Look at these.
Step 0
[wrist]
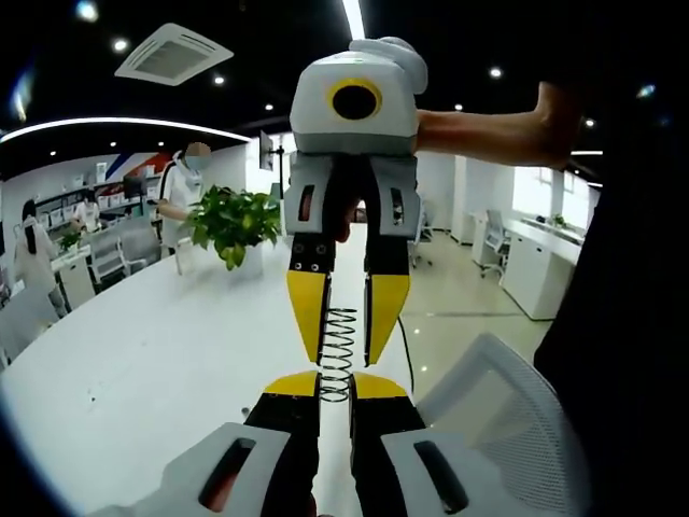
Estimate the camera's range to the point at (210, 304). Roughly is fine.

0.6 meters.

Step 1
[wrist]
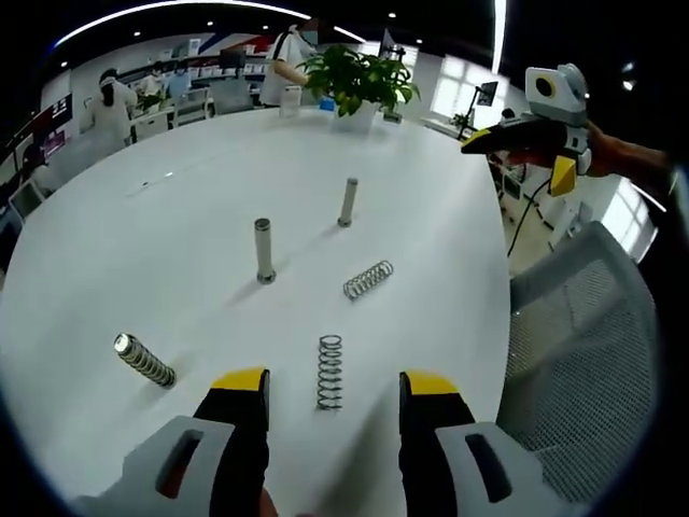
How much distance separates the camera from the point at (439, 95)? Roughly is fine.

3.6 meters.

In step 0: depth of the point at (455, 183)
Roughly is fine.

4.2 meters.

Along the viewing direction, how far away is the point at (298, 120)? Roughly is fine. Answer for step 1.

0.8 meters.

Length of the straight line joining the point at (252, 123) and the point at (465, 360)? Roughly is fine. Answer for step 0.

6.0 meters.

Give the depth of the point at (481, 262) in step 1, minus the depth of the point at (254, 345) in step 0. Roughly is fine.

-0.2 meters.

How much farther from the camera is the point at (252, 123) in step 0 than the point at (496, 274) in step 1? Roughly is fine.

4.2 meters.

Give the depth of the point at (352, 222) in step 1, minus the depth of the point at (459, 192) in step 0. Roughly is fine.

-3.8 meters.

